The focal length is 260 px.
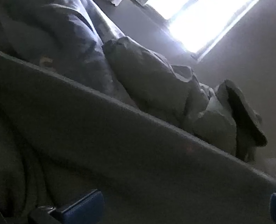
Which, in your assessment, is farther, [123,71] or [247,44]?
[247,44]

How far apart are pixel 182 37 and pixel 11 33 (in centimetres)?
95.7

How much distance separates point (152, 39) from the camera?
1242 millimetres

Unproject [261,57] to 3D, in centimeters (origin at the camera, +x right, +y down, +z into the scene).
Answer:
(64.7, -30.8, 126.1)

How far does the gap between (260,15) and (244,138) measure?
2.696 feet

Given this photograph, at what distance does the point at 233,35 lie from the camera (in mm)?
1250

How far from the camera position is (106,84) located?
670 millimetres

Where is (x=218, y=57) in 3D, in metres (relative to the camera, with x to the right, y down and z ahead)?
(0.398, -0.281, 1.266)

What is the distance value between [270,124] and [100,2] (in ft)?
3.558

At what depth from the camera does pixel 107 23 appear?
0.863 metres

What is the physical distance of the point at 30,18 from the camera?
0.666m

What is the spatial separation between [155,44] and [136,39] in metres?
0.095

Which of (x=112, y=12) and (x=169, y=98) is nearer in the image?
(x=169, y=98)

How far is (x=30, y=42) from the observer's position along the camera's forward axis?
2.082 feet

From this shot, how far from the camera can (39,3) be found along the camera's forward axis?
682 mm

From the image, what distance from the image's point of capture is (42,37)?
65.0 cm

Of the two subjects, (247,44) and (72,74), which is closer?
(72,74)
